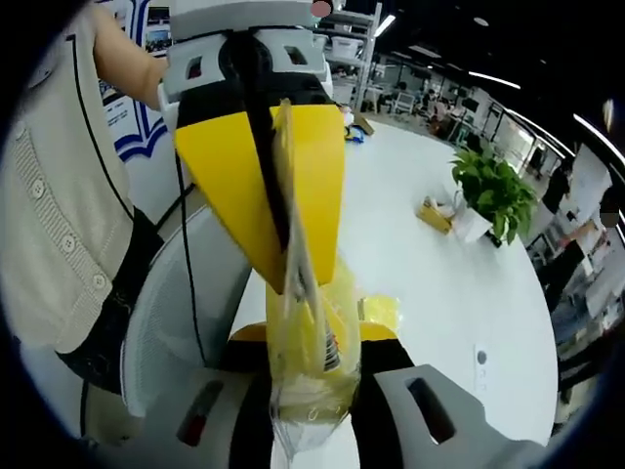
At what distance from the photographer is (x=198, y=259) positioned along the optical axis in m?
0.350

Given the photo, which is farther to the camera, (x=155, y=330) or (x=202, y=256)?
(x=202, y=256)

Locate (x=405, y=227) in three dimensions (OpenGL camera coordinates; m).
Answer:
(0.294, 0.014, -0.613)

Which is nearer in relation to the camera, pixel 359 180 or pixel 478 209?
pixel 478 209

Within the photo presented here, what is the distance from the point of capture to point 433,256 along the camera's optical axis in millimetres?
539

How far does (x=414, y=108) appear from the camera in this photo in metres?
4.252

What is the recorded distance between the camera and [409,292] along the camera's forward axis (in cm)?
45.0

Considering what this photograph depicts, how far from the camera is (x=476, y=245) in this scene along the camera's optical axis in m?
0.595

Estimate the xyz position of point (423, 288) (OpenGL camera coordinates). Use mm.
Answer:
(281, -147, -461)

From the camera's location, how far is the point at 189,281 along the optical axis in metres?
0.322

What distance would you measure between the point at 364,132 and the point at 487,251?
0.956 m

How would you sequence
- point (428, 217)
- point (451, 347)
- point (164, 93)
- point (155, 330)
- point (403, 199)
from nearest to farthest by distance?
point (164, 93) → point (155, 330) → point (451, 347) → point (428, 217) → point (403, 199)

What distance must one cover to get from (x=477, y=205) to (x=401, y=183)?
356mm

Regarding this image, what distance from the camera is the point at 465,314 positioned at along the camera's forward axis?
0.408 m

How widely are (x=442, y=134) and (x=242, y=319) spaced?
5955mm

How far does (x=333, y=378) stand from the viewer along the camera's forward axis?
2.32 inches

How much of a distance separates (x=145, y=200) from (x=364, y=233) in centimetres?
160.6

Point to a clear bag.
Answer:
[308, 332]
